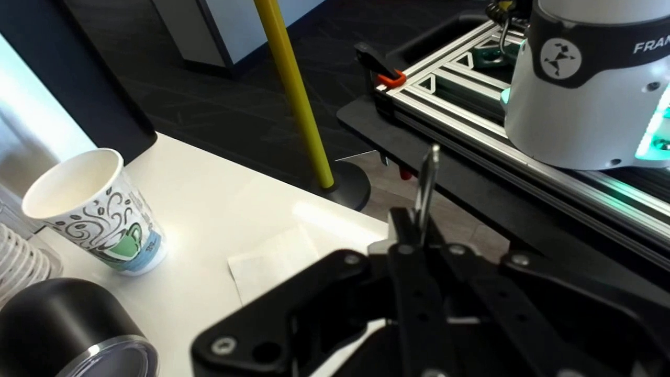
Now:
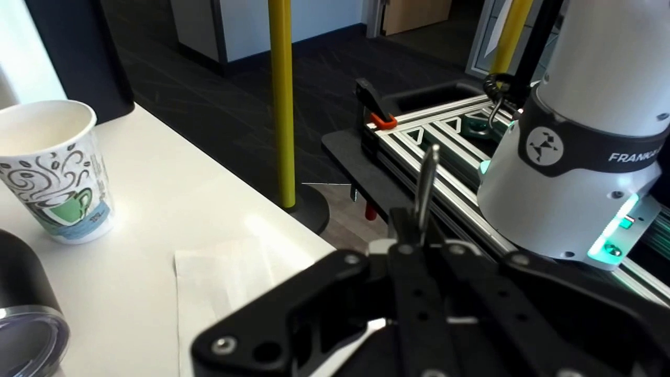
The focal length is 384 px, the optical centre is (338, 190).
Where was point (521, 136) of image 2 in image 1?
[533, 54]
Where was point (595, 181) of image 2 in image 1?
[625, 79]
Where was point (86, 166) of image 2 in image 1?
[127, 204]
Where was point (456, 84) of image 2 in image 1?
[459, 18]
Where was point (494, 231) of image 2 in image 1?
[530, 159]
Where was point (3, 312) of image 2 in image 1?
[96, 347]
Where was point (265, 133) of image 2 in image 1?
[287, 122]
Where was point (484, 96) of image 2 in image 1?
[490, 22]
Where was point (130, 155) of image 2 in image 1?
[165, 181]
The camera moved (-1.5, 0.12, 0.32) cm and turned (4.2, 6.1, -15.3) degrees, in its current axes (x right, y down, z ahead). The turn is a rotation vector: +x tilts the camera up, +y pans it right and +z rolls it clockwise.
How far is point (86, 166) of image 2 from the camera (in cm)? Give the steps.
In image 1: (127, 204)
Lens distortion: small
Corrected for the turn = (127, 204) rotated by (-4.2, -6.1, 15.3) degrees = (71, 168)
Disparity in x = 71 − 86 = -15 px
Pixels from centre = 71 − 338 = -267 px
Depth = (focal length × move right − pixels from centre × move ahead) / disparity = (384 × (-1.5) − (-267) × 0.32) / (-15) = (-576 − (-85.44)) / (-15) = -490.56 / (-15) = 32.7 cm
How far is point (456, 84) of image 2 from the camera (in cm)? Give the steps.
In image 1: (459, 18)
Lens distortion: small
Corrected for the turn = (459, 18) rotated by (-4.2, -6.1, 15.3) degrees = (448, 85)
Disparity in x = 448 − 456 = -8 px, too small to triangulate
Estimated depth ≈ 70.9 cm
